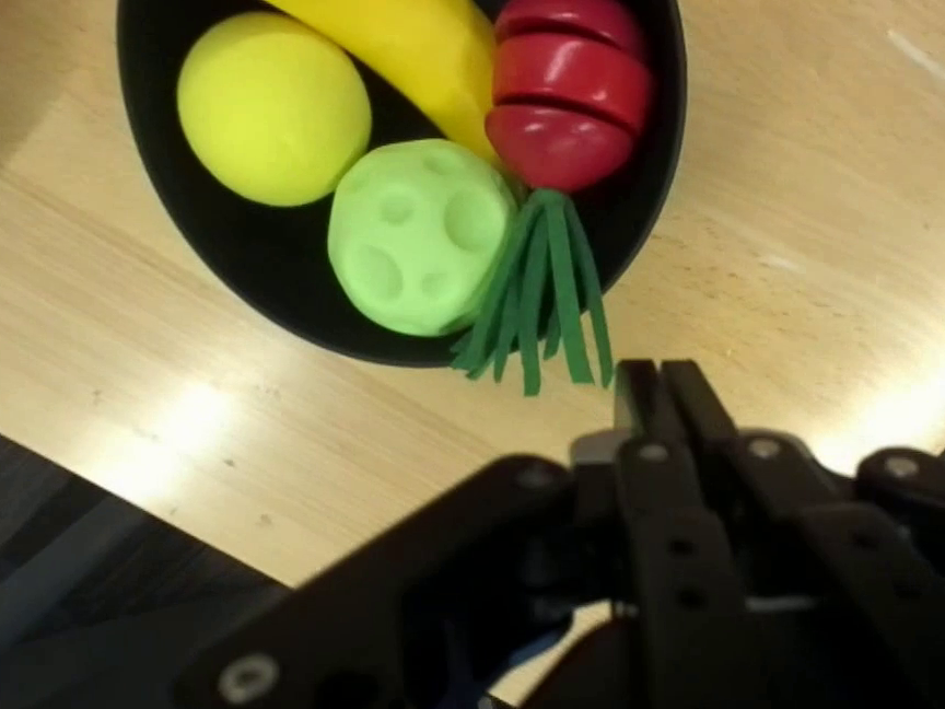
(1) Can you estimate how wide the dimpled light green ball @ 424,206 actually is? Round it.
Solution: 2 inches
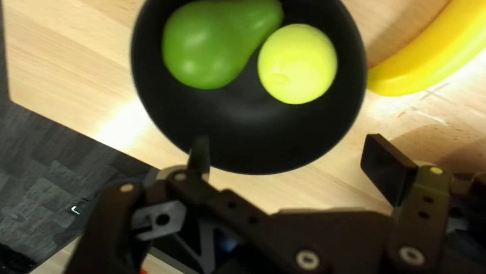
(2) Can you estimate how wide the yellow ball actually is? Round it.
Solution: 2 inches
